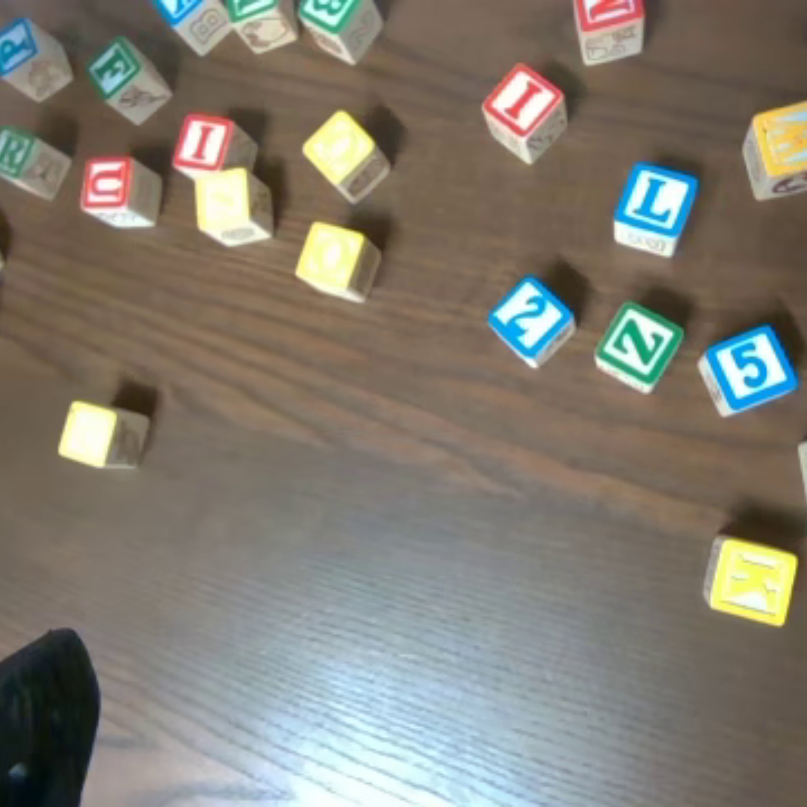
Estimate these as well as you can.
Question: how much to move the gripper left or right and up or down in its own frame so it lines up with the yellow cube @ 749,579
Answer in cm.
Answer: Right 13.0 cm; down 12.4 cm

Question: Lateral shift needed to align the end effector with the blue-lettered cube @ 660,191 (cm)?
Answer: Right 10.0 cm

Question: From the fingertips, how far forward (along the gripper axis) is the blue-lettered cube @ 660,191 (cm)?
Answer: Around 26.9 cm

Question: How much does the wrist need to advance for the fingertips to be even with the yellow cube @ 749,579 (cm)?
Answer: Around 17.4 cm

